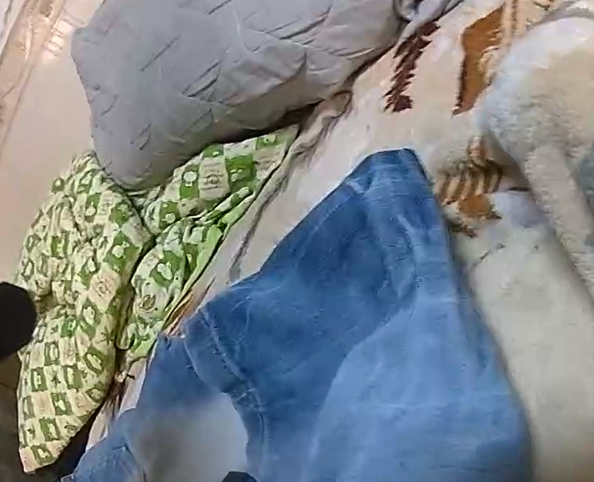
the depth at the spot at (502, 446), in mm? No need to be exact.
114 mm.

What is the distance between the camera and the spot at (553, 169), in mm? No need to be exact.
Its depth is about 125 mm.

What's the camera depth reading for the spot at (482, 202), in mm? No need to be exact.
Looks like 201 mm.

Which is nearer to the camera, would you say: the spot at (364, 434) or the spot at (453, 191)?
The spot at (364, 434) is closer to the camera.

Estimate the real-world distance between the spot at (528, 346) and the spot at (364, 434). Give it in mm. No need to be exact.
61 mm or so.

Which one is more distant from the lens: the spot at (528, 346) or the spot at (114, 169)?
The spot at (114, 169) is farther.

